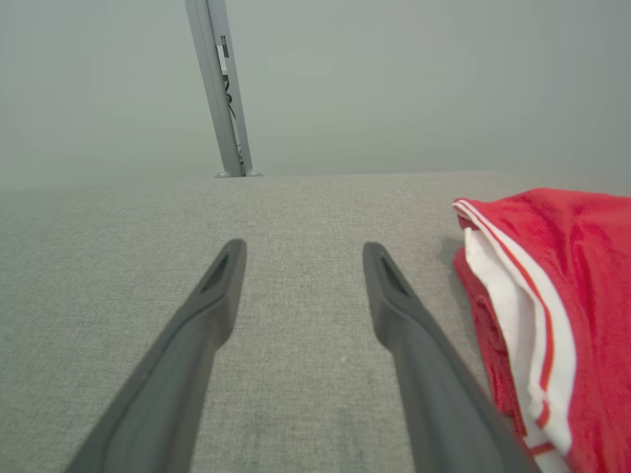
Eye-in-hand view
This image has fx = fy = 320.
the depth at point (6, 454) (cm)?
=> Point (6, 454) lies at roughly 15.1 centimetres from the camera.
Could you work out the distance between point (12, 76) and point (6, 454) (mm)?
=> The distance from point (12, 76) to point (6, 454) is 750 millimetres.
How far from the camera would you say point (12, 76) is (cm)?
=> Seen from the camera, point (12, 76) lies at a depth of 59.0 centimetres.
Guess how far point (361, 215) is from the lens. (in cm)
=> From the lens, point (361, 215) is about 30.8 centimetres away.
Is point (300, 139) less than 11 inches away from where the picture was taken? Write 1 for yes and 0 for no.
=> 0
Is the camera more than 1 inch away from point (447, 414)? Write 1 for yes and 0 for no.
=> 1
